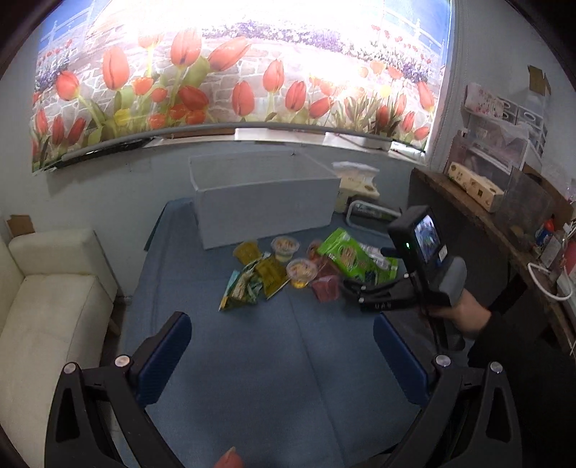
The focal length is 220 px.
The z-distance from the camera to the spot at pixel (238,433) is 17.2 centimeters.
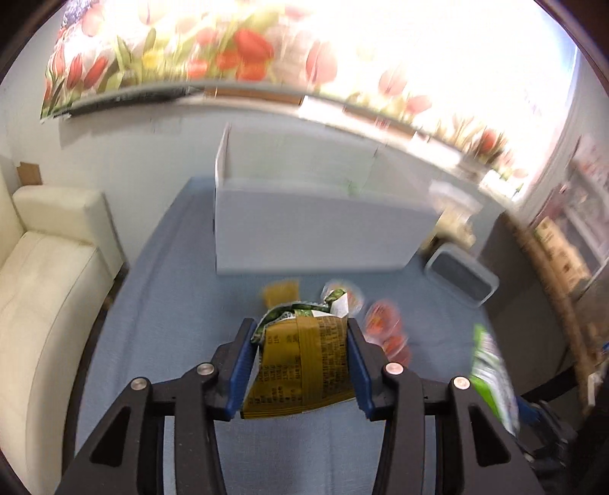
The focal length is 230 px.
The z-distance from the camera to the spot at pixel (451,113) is 37.0 centimeters.
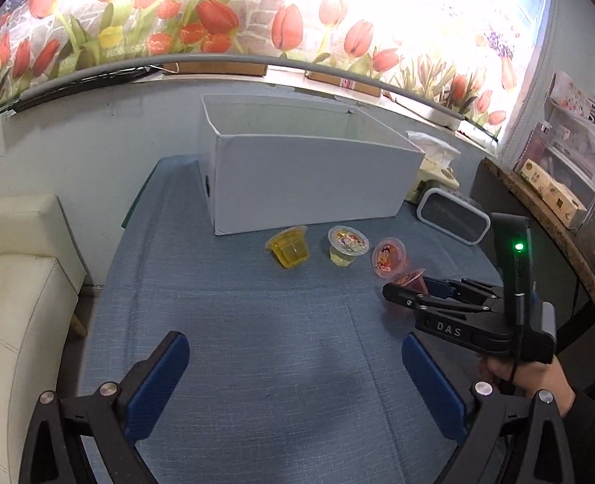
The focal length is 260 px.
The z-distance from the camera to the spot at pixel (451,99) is 53.3 centimeters.
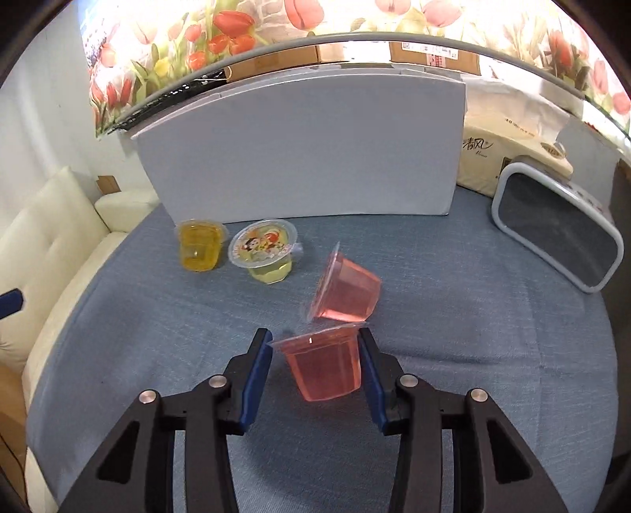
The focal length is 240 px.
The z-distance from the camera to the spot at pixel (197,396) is 6.7 centimeters.
